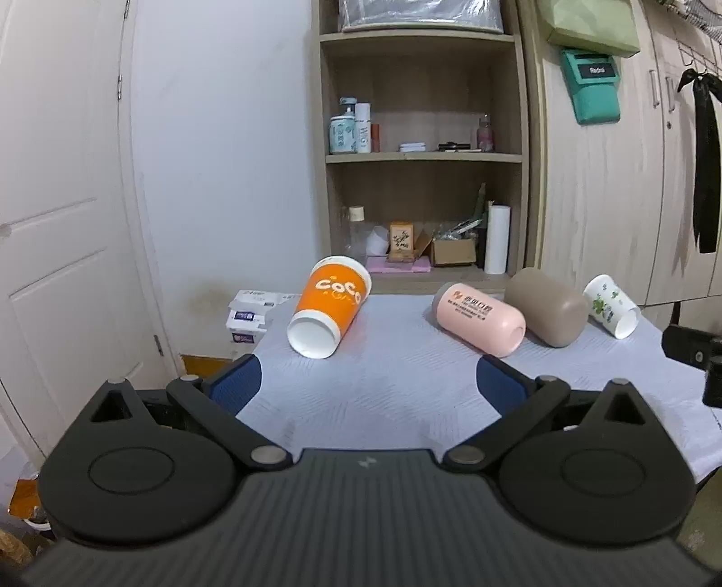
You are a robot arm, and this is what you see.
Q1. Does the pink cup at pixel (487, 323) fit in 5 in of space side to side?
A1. yes

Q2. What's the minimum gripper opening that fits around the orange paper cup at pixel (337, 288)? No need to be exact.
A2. Best guess: 3 in.

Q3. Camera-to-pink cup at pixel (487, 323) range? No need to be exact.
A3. I'd say 14 in.

